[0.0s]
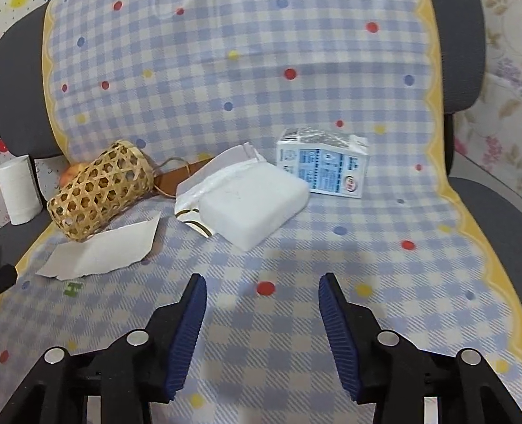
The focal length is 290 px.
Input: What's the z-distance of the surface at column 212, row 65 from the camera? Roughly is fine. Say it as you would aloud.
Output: Thirty-three centimetres
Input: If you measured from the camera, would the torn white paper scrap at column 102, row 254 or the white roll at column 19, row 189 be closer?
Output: The torn white paper scrap
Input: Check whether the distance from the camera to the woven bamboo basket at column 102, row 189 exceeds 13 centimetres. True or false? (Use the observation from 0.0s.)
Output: True
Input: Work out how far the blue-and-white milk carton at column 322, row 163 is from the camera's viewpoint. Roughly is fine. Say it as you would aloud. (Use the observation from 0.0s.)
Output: Thirty-three centimetres
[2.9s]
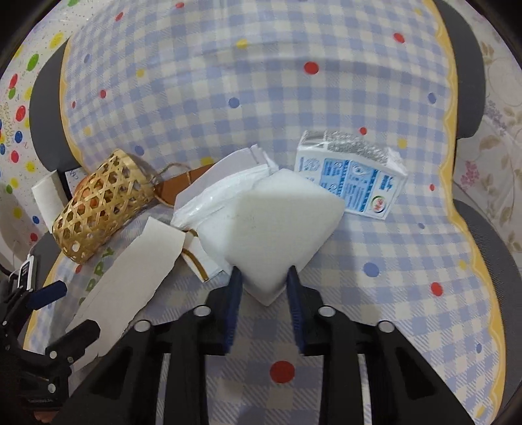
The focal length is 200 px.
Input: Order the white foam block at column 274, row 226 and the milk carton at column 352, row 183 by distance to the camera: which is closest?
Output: The white foam block
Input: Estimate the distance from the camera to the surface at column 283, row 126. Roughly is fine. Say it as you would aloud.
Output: Twenty centimetres
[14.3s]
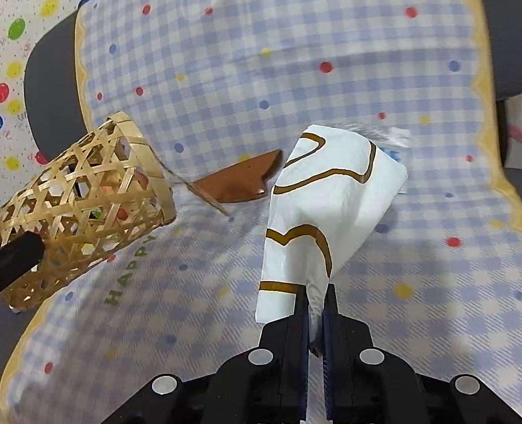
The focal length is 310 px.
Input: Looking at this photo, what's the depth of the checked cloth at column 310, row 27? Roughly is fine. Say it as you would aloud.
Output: Thirty-one centimetres
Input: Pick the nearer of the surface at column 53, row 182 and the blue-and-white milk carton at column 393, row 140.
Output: The surface at column 53, row 182
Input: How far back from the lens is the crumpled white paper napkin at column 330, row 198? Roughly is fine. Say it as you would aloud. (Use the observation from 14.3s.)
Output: Thirteen centimetres
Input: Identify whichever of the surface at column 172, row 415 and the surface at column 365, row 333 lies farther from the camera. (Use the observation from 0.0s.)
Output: The surface at column 172, row 415
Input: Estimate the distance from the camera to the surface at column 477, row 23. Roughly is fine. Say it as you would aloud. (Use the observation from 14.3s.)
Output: Twenty-five centimetres
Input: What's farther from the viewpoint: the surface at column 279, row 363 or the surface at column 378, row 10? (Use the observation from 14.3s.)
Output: The surface at column 378, row 10
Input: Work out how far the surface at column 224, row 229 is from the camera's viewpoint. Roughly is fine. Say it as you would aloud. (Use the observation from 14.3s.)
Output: Thirty-five centimetres
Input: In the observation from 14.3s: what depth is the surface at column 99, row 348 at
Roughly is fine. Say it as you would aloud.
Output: Twenty-four centimetres
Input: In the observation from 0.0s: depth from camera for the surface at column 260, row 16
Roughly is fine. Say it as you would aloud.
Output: Thirty centimetres
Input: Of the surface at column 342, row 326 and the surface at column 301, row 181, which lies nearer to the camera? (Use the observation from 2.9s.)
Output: The surface at column 342, row 326
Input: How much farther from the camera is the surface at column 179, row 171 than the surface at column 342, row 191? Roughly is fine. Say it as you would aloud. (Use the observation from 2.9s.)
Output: Five centimetres
